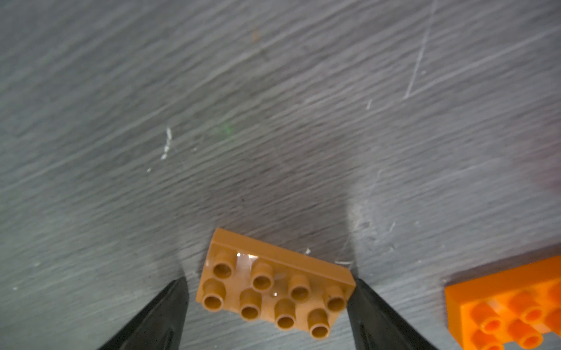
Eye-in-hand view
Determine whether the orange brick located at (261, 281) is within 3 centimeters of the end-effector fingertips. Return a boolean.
true

